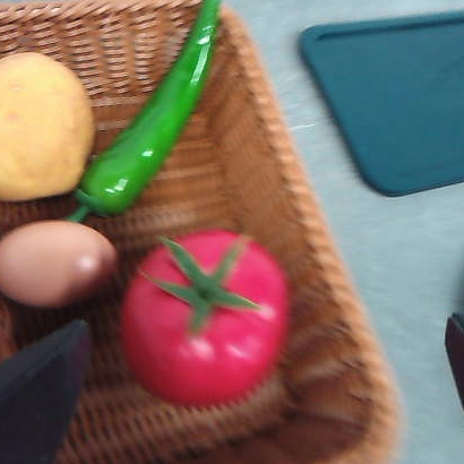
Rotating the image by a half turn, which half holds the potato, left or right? right
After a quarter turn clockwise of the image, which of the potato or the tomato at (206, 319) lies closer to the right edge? the potato
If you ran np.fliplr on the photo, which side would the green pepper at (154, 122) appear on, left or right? right
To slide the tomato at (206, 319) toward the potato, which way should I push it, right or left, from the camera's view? left
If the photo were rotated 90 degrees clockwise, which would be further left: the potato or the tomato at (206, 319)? the tomato
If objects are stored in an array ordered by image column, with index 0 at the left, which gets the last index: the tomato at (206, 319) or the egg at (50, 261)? the tomato
